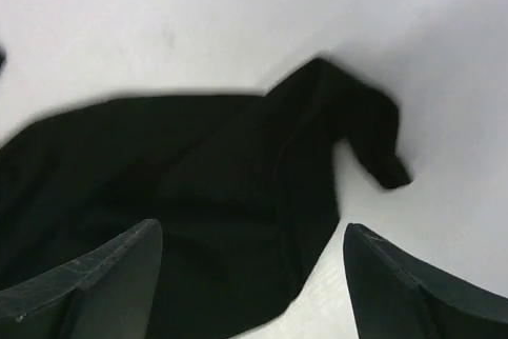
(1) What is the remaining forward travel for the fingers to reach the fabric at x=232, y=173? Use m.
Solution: Around 0.116 meters to go.
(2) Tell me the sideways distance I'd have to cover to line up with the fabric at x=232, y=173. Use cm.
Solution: From here, 1.6 centimeters left.
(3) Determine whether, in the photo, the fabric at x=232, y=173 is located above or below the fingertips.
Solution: The fabric at x=232, y=173 appears above the fingertips in the photo.
